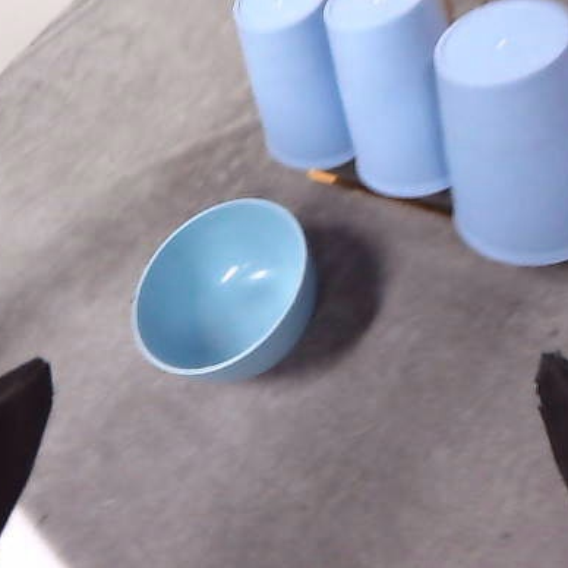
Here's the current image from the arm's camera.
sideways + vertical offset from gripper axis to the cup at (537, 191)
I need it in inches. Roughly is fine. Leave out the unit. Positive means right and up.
4, -1

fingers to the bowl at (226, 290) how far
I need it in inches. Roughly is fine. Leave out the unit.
13

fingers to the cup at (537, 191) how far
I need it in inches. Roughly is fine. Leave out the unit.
8

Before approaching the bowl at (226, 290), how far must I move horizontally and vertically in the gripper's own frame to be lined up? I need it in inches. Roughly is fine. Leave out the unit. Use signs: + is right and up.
-2, -5

